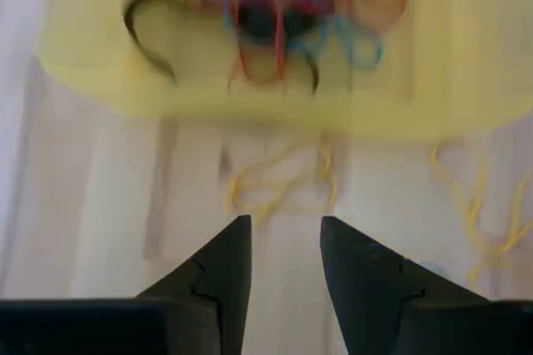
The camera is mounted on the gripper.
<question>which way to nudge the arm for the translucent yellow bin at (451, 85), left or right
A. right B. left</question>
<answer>A</answer>
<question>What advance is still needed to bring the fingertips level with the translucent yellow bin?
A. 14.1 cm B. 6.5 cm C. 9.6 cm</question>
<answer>A</answer>
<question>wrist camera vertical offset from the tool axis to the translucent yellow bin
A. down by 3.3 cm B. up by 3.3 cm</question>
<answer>B</answer>
